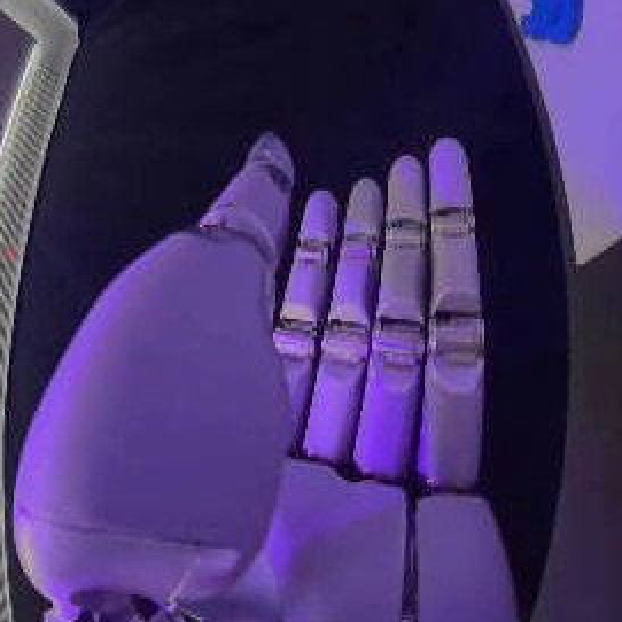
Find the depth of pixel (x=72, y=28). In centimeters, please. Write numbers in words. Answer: one hundred three centimetres
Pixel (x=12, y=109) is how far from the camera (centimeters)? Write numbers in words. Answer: eighty-four centimetres
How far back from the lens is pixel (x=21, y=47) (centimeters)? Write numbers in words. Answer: eighty-one centimetres
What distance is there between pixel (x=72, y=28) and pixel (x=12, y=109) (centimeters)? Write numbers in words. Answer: fifty-four centimetres
